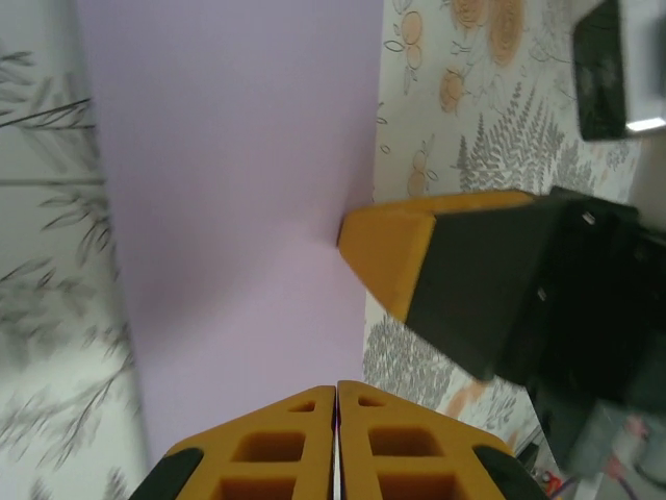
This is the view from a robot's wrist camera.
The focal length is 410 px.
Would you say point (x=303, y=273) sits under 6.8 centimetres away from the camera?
nope
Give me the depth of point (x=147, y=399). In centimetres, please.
about 11.3 centimetres
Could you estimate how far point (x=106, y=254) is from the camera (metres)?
about 0.096 metres
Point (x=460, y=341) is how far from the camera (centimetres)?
about 12.6 centimetres
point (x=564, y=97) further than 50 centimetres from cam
nope
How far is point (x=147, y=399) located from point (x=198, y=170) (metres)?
about 0.065 metres
